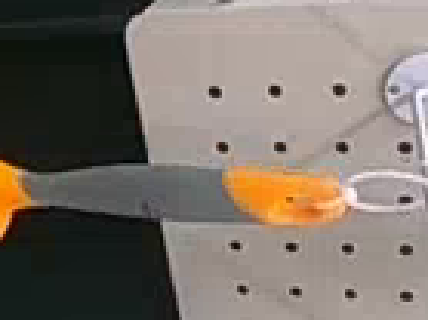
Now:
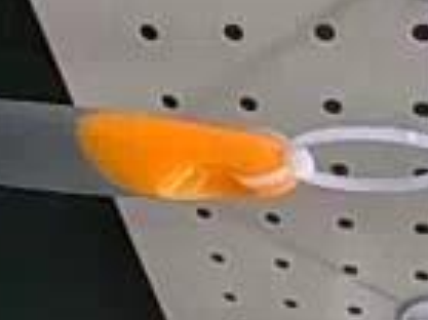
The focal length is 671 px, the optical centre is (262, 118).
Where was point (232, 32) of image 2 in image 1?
[279, 146]
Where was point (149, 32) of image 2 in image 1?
[222, 146]
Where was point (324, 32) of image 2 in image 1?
[341, 146]
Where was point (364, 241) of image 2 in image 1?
[364, 309]
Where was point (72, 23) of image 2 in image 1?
[169, 140]
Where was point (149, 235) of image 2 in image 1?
[196, 312]
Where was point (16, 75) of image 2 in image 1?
hidden
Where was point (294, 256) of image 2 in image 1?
out of view
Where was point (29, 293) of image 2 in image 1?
out of view
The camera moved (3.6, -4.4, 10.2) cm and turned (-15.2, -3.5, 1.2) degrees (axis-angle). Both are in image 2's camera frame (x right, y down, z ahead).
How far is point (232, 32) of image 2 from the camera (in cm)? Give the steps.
Same point in image 1: (279, 146)
Lens distortion: small
With the camera's turn undone = (279, 146) rotated by (15.2, 3.5, -1.2) degrees = (320, -36)
Disparity in x = 320 - 232 = 88 px
Pixels from centre = 320 - 262 = 58 px
Depth = (focal length * move right - pixels from centre * move ahead) / disparity = (671 * 3.6 - 58 * 10.2) / 88 = (2415.6 - 591.6) / 88 = 1824 / 88 = 20.7 cm
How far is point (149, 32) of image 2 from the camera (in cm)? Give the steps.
Same point in image 1: (222, 146)
Lens distortion: small
With the camera's turn undone = (222, 146) rotated by (15.2, 3.5, -1.2) degrees = (262, -34)
Disparity in x = 262 - 149 = 113 px
Pixels from centre = 262 - 262 = 0 px
Depth = (focal length * move right - pixels from centre * move ahead) / disparity = (671 * 3.6 - 0 * 10.2) / 113 = (2415.6 - 0) / 113 = 2415.6 / 113 = 21.4 cm
